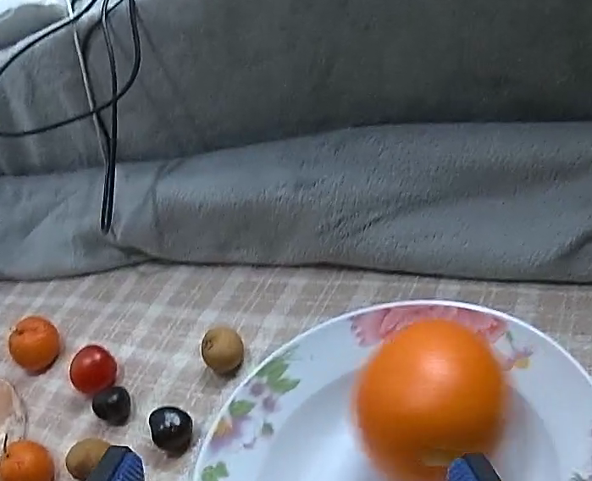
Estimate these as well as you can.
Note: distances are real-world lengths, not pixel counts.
Measure pixel (x=164, y=459) to pixel (x=6, y=87), straight line. 0.362 m
Measure pixel (x=174, y=389) to pixel (x=323, y=477), straight line. 0.119 m
Measure pixel (x=547, y=341) to pixel (x=259, y=317), straight line. 0.179 m
Check which of pixel (x=6, y=87) and pixel (x=323, y=477) is farther from the camera. pixel (x=6, y=87)
Who's farther from the camera here, pixel (x=259, y=317) or pixel (x=547, y=341)? pixel (x=259, y=317)
Which one is more in the foreground, pixel (x=179, y=55) or pixel (x=164, y=459)? pixel (x=164, y=459)
how far away is pixel (x=174, y=389) from the camera in this shot 0.300 m
